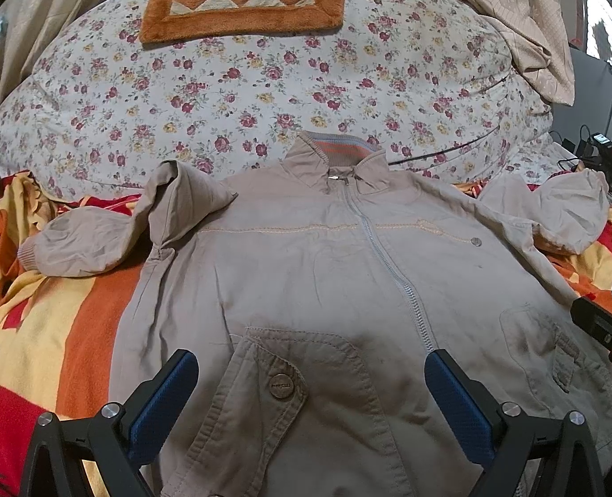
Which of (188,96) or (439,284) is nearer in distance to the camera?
(439,284)

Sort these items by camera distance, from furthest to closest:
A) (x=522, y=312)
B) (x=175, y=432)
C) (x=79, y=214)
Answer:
(x=79, y=214) > (x=522, y=312) > (x=175, y=432)

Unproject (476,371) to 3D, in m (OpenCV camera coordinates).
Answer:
(0.121, 0.084, 0.152)

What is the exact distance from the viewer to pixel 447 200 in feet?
1.216

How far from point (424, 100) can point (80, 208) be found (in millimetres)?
655

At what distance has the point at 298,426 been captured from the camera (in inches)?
5.22

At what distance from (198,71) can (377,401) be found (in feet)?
1.796

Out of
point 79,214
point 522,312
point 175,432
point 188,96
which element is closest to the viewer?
point 175,432

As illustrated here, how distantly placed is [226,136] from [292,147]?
4.50 inches

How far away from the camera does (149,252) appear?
0.841 ft

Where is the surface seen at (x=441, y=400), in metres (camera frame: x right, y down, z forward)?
(0.053, 0.059, 0.086)

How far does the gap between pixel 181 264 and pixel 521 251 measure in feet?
1.195

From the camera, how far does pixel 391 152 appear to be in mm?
461

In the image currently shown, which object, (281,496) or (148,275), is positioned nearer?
(281,496)

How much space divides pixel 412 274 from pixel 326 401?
0.144 metres

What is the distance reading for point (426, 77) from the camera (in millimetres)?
474

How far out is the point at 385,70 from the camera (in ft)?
1.530

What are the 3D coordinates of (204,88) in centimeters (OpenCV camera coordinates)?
(-18.2, -29.1, 40.8)

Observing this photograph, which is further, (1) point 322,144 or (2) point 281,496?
(1) point 322,144

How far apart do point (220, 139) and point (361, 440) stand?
1.483ft

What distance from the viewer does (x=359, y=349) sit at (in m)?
0.158

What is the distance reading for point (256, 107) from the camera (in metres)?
0.426

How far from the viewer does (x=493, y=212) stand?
303 millimetres
